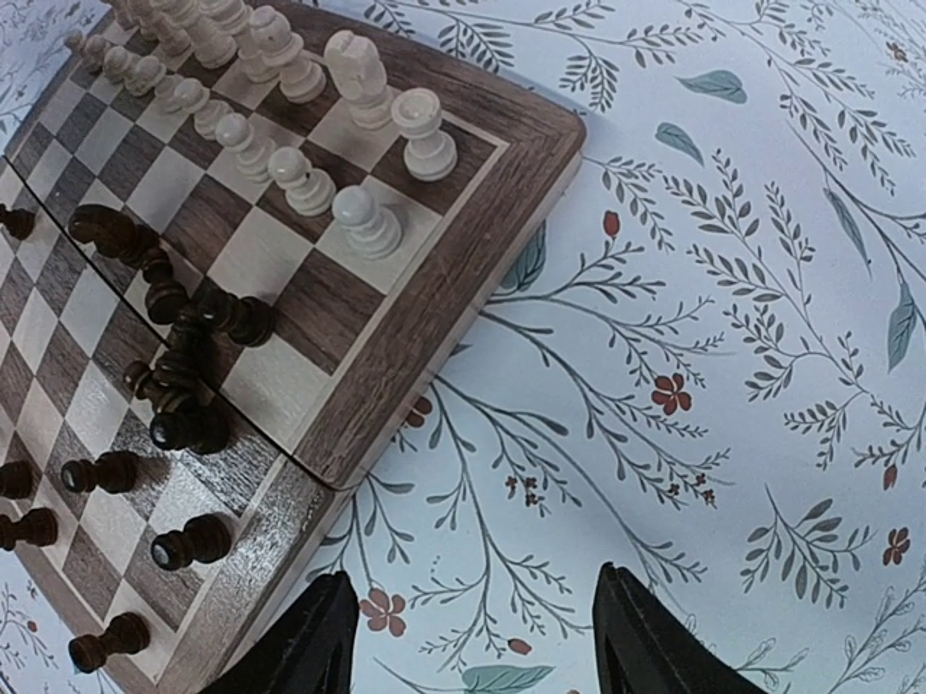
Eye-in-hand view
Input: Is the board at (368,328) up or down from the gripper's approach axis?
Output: Up.
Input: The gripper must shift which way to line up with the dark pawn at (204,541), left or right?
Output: Left.
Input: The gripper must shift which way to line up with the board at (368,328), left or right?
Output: Left.
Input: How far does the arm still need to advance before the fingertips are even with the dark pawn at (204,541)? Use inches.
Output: 1.1 in.
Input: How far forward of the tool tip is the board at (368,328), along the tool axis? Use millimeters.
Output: 71 mm.
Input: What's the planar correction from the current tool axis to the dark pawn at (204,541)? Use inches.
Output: Left by 3.2 in / down by 0.9 in.
